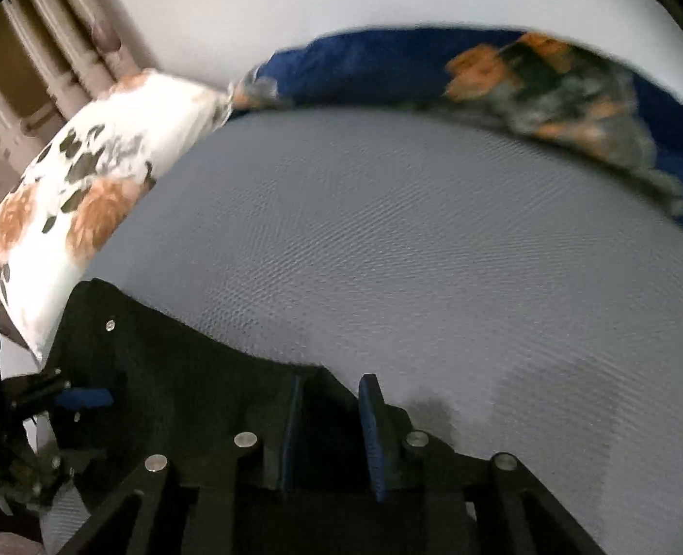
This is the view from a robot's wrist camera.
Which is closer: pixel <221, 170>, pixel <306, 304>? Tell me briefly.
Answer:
Pixel <306, 304>, it seems.
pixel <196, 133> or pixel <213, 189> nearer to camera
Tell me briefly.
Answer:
Pretty sure it's pixel <213, 189>.
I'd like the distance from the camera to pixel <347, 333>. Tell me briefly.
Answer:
The depth is 0.191 m.
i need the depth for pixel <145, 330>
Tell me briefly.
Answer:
Roughly 0.200 m.
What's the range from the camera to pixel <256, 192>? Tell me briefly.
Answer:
Its depth is about 0.305 m.
